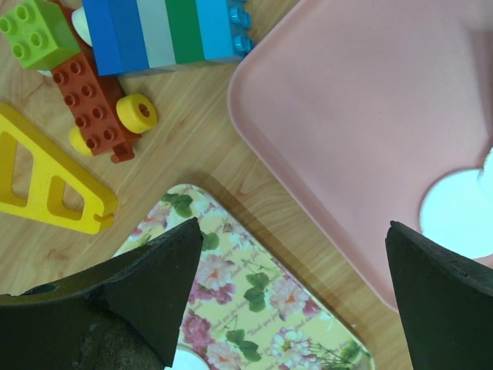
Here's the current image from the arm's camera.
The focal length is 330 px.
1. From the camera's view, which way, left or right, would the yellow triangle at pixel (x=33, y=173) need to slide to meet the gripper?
right
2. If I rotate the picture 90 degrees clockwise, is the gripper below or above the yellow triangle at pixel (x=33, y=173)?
below
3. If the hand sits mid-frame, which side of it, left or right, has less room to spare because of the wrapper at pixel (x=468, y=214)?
right
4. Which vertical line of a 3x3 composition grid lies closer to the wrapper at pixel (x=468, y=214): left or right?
right
